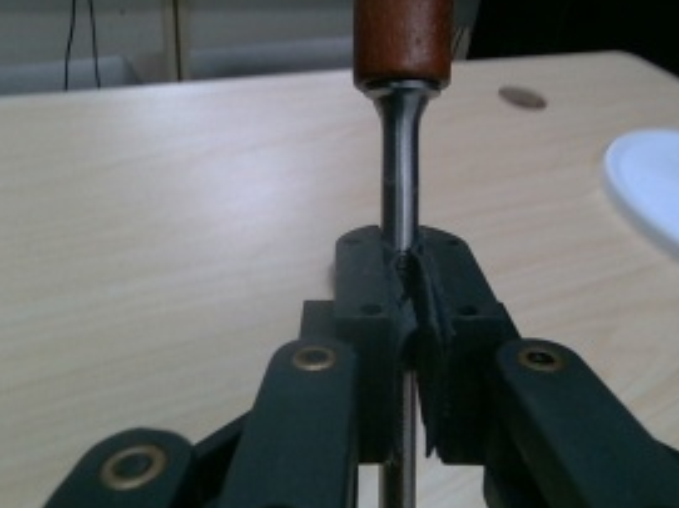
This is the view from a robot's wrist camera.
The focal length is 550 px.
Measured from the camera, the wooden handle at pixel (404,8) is 4 inches away.
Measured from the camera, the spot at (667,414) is 11 inches away.
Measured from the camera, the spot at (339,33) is 64 inches away.
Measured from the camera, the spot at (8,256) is 11 inches away.
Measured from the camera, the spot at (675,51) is 44 inches away.
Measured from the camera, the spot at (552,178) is 17 inches away.
